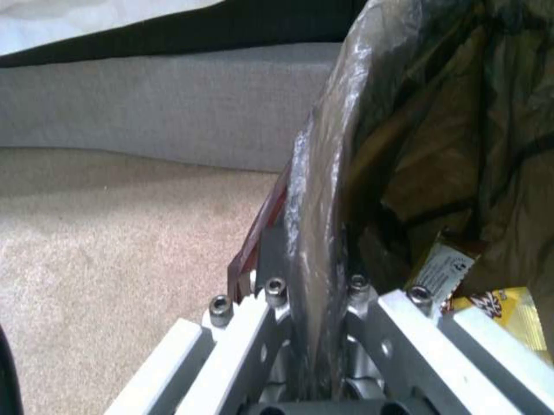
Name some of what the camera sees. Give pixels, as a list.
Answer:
- wrapper [508, 308]

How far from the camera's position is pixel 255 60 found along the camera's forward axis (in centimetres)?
46.5

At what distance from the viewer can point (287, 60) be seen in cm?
45.6
